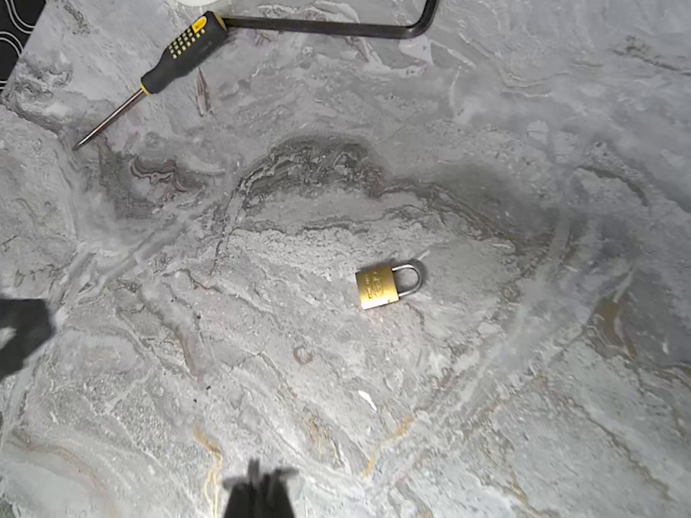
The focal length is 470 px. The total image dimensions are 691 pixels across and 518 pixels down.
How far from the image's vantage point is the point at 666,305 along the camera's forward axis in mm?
290

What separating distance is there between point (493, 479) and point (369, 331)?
10.2 centimetres

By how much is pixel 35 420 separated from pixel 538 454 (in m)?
0.38

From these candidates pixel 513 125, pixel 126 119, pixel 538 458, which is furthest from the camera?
pixel 126 119

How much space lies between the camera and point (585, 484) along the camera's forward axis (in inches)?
10.88

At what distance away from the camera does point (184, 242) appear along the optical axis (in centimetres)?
37.2

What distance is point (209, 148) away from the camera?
0.39m

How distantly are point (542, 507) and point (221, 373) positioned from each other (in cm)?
20.7

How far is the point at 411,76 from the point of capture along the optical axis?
362mm

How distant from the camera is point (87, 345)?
370 millimetres

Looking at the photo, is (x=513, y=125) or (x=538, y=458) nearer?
(x=538, y=458)

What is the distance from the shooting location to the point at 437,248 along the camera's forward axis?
12.80 inches

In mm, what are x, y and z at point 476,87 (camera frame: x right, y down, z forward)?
(88, -113, 348)

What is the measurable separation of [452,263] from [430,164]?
68mm

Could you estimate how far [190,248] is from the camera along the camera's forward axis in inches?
14.57

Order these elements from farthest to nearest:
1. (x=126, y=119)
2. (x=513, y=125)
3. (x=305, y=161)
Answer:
(x=126, y=119) → (x=305, y=161) → (x=513, y=125)

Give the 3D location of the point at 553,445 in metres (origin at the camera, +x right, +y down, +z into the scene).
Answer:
(0.109, 0.094, 0.284)

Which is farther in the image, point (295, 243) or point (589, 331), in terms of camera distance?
point (295, 243)

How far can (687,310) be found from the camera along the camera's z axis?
287 millimetres

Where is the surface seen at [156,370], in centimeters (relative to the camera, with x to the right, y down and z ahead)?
(-14.9, 8.2, 34.9)

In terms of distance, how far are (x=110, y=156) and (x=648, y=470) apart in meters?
0.45

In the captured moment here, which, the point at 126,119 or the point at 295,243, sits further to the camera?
the point at 126,119

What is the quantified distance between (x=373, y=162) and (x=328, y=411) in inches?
6.60
